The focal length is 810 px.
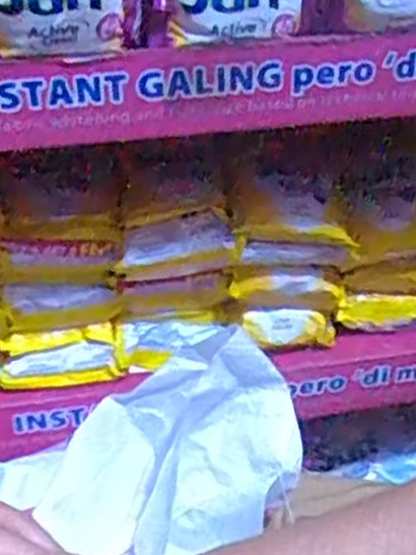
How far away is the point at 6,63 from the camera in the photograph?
417mm

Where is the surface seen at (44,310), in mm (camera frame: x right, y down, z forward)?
(-118, 24, 588)

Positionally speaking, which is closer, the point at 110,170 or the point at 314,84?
the point at 314,84

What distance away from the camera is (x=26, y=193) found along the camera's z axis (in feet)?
1.816

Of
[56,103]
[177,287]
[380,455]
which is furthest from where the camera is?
[380,455]

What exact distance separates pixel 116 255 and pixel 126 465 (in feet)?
0.454

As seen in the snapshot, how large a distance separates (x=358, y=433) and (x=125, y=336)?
9.40 inches

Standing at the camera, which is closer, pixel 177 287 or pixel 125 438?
pixel 125 438

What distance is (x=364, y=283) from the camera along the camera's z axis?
627mm

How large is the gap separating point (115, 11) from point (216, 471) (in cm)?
28.1

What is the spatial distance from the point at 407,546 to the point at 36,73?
0.290 metres

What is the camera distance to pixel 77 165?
555mm

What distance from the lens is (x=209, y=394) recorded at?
48.5 cm

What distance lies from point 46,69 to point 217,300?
24.3 cm

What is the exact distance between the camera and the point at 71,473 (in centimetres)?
50.6

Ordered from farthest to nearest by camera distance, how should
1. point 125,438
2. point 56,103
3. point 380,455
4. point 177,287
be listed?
point 380,455 → point 177,287 → point 125,438 → point 56,103

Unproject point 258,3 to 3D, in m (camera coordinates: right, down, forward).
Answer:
(0.026, -0.144, 0.419)

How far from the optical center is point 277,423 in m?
0.506

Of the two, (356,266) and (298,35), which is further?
(356,266)

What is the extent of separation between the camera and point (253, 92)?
44.9 centimetres

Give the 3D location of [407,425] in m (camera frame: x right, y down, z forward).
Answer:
(0.173, 0.128, 0.709)

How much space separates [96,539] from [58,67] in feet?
0.942

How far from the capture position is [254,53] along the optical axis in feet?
1.423
